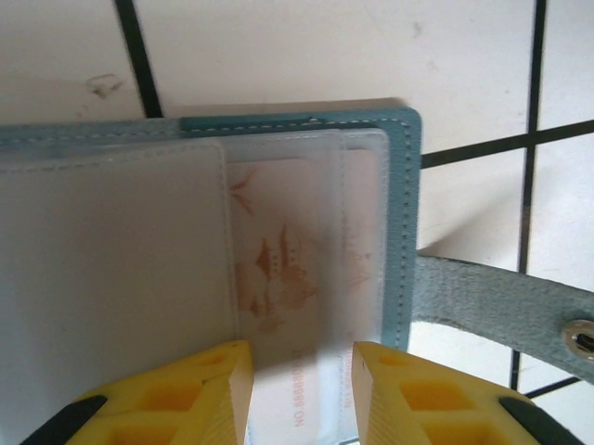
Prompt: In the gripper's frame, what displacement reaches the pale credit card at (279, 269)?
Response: 0.5 cm to the left, 2.3 cm up, 0.7 cm forward

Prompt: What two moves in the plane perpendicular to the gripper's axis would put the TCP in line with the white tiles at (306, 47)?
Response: 0.1 cm to the right, 7.1 cm up

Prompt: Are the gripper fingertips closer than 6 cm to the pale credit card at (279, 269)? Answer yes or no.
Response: yes

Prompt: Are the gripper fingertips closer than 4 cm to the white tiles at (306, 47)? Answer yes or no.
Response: no

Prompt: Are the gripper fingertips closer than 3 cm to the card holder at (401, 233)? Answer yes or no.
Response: no

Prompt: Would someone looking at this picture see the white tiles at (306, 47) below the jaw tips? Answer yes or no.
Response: no

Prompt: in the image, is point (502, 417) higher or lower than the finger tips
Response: lower

